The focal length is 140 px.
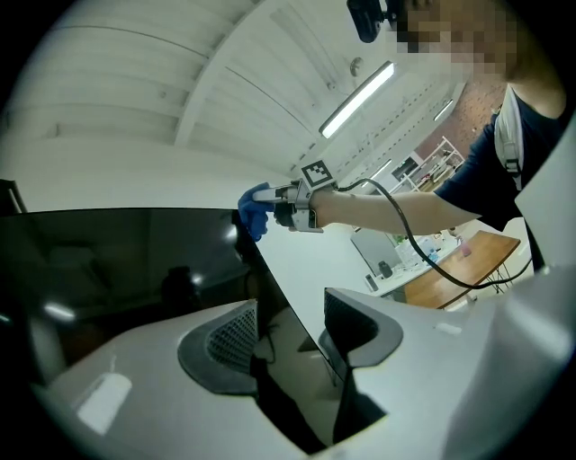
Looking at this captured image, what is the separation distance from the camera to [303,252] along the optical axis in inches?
41.98

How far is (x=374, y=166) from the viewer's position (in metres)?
3.745

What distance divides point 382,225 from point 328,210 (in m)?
0.118

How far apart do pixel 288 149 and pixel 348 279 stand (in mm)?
1746

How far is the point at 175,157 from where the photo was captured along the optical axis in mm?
727

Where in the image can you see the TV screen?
(109,260)

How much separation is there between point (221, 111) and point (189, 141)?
379 mm

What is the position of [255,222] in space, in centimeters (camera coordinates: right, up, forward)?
(-8.0, 1.1, 30.6)

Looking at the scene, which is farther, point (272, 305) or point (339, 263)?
point (339, 263)

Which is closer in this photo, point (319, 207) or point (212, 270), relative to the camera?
point (212, 270)

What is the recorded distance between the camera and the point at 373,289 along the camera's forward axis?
4.478ft

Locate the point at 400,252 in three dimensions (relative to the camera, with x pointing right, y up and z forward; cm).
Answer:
(128.0, -30.0, 129.9)

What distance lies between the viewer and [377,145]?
8.071 feet

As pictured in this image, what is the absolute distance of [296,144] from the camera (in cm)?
166.6

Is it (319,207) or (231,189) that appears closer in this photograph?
(319,207)

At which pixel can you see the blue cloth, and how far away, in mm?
(253, 209), 299 mm

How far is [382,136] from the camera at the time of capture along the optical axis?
2.352 meters

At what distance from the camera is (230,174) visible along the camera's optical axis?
3.449 ft

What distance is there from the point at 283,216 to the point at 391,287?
1534 mm
